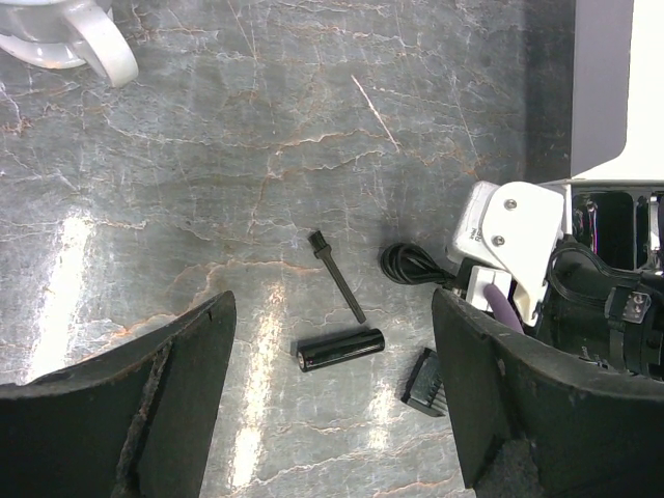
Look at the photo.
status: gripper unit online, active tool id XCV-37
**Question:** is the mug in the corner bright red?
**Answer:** no, it's white

**Question:** Depth reading at the thin brush at pixel 337,274, in millimetres?
**Answer:** ~306 millimetres

**Question:** distance between the point at 28,136 and the thin brush at pixel 337,274, in millimetres?
**Answer:** ~208 millimetres

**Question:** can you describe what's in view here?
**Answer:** a grey marbled tabletop has a small black brush, a short black tube, a coiled black cable and a black ridged piece on it. part of a white mug shows at the top left, and an open box with a black insert is on the right. two dark gripper fingers reach in from the bottom, and there's a white part with screws by the box.

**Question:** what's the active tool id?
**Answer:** the active tool id is XCV-37.

**Question:** how far apart the black cylinder at pixel 341,350 and the comb guard at pixel 425,383
Give it in millimetres.
**Answer:** ~89 millimetres

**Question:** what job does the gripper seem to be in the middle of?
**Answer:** it looks like small black accessories are being packed into or unpacked from the box.

